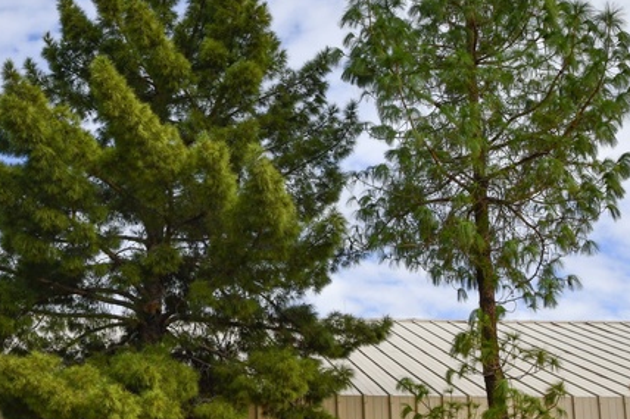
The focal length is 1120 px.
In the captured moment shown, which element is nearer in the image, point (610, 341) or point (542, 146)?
point (542, 146)

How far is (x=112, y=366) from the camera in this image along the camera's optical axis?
18.0 meters

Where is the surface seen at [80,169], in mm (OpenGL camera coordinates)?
(-4021, 687, -19019)

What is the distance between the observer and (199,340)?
67.1 ft

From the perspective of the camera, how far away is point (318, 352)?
21.1 metres

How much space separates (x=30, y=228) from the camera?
63.6 ft

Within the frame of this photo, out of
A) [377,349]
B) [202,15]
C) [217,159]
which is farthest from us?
[377,349]

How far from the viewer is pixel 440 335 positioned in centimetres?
3095

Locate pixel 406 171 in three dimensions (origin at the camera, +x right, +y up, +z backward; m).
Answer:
(1.70, 0.71, -21.38)

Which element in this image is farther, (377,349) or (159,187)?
(377,349)

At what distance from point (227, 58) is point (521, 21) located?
18.0ft

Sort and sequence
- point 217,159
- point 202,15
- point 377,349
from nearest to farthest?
1. point 217,159
2. point 202,15
3. point 377,349

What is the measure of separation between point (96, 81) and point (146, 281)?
3770mm

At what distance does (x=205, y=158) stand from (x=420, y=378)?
31.4ft

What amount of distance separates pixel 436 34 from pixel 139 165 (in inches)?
263

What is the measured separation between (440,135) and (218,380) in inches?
238

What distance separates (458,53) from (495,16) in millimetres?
1190

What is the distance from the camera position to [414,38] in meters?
21.4

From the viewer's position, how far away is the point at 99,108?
766 inches

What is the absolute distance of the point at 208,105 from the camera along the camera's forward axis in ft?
70.4

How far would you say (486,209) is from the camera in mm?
21313

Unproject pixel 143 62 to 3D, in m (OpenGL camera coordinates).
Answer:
(-3.21, 2.75, -20.92)

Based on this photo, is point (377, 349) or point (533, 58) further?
point (377, 349)
